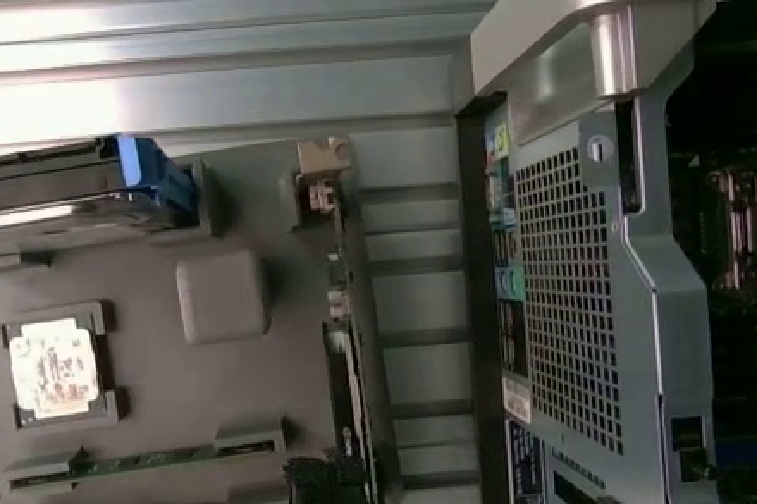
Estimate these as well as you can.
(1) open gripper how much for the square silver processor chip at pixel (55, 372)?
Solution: 1.7in
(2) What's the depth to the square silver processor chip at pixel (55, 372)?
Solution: 13.8in
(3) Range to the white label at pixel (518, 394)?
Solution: 13.2in
